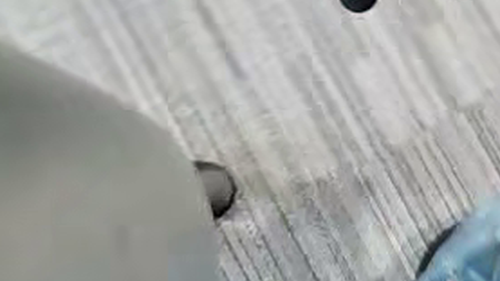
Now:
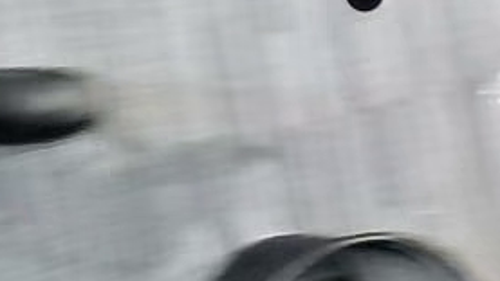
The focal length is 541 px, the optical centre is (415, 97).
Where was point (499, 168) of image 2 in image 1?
out of view
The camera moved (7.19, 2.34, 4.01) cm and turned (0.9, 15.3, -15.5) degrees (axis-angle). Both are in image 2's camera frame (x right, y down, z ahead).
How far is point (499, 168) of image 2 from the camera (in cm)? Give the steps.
Match in image 1: out of view, so can't triangulate
Depth by eye ≈ 77.1 cm
